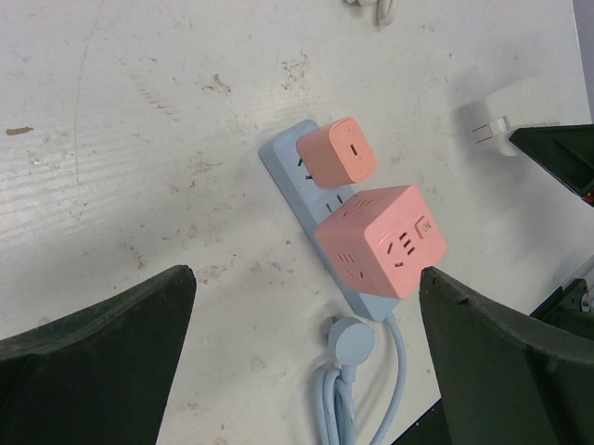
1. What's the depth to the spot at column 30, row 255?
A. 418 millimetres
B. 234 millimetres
B
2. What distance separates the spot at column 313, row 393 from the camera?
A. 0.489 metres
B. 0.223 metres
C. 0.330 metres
C
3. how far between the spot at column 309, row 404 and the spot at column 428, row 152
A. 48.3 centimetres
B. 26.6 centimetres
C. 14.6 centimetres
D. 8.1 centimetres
B
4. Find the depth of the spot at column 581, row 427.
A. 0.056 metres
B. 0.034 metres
A
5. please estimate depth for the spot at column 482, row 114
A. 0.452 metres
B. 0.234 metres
A
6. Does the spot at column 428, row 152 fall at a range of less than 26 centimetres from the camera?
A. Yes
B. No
B
